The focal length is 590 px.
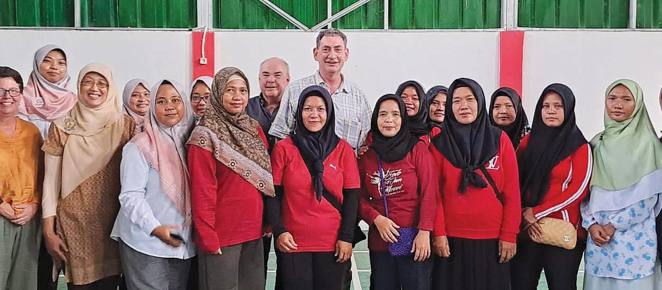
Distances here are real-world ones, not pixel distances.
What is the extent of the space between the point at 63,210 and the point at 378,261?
1580 millimetres

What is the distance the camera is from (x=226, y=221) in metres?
2.80

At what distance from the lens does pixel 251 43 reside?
6956mm

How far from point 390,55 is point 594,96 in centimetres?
247

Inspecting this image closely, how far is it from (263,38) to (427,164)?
443 centimetres

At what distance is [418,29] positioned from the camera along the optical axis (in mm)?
7248

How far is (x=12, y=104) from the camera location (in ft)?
9.35

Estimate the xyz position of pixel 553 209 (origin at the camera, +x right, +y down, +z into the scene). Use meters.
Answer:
(1.11, 0.32, 2.94)

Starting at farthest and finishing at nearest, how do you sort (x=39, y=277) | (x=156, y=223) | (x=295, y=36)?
(x=295, y=36), (x=39, y=277), (x=156, y=223)

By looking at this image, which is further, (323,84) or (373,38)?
(373,38)

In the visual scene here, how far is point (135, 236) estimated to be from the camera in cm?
275

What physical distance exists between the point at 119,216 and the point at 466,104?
70.2 inches

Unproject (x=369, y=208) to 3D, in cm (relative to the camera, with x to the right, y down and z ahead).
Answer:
(20, 32, 301)

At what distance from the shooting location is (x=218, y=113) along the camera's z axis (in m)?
2.84

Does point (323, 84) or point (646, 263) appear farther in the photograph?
point (323, 84)

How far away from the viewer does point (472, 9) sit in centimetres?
726

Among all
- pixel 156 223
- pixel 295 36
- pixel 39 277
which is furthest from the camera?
pixel 295 36

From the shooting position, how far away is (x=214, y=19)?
23.5ft

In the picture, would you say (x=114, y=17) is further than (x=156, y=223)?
Yes

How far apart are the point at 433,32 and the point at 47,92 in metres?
4.70

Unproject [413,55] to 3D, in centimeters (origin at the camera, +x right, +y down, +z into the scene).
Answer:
(98, -107, 704)

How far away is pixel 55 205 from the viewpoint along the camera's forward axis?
9.49 feet

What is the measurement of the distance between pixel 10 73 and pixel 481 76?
540cm
